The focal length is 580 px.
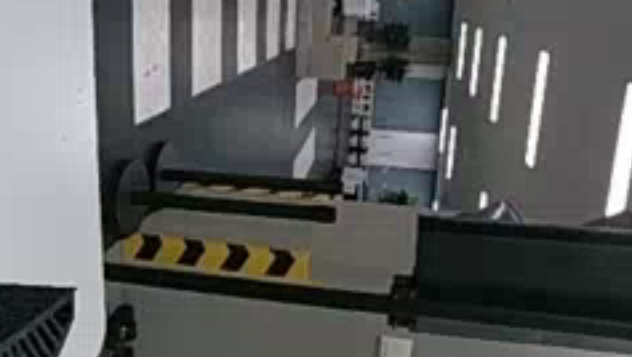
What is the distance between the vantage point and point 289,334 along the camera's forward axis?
244.8 centimetres

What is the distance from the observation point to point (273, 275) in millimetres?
2368

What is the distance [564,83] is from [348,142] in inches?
360.59

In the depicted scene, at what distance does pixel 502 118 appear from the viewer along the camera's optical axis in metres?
7.969

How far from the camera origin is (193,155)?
327.7 centimetres

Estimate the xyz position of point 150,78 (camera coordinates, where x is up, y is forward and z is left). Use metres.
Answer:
(0.452, 2.552, 0.747)

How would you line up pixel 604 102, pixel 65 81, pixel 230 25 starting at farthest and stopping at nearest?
pixel 604 102
pixel 230 25
pixel 65 81

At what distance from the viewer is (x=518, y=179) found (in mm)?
6886

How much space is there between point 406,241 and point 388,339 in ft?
1.474

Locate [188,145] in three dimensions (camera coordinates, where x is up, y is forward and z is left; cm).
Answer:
(18.5, 315.3, 70.5)

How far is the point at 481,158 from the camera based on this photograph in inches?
364.70

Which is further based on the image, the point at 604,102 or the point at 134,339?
the point at 604,102

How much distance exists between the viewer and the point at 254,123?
4758 millimetres

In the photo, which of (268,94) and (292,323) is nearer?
(292,323)

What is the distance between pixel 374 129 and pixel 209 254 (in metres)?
12.887

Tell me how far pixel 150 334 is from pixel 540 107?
492.6cm

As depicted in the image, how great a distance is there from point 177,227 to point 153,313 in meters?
0.374

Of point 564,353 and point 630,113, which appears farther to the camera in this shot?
point 630,113

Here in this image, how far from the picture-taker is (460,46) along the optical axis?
41.452 feet

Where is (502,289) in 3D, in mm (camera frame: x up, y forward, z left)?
(-281, 1536, -476)

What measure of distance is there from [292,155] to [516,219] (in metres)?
5.224

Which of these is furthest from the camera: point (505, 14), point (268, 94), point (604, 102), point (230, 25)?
point (505, 14)

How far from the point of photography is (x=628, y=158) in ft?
12.842
